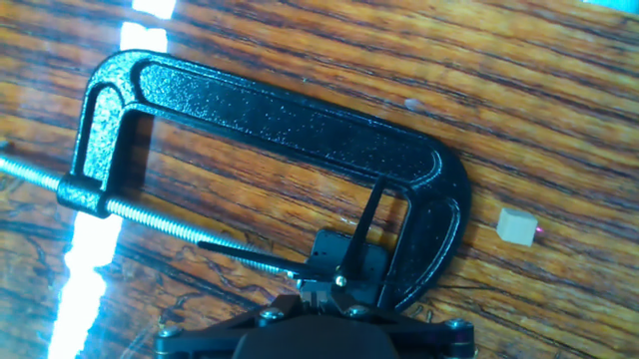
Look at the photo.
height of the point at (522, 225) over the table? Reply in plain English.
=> The point at (522, 225) is 1.9 centimeters above the table.
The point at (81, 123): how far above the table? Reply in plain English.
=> The point at (81, 123) is 1.5 centimeters above the table.
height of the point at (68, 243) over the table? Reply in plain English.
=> The point at (68, 243) is 0.0 centimeters above the table.
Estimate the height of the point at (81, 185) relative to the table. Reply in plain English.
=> Relative to the table, the height of the point at (81, 185) is 2.4 centimeters.
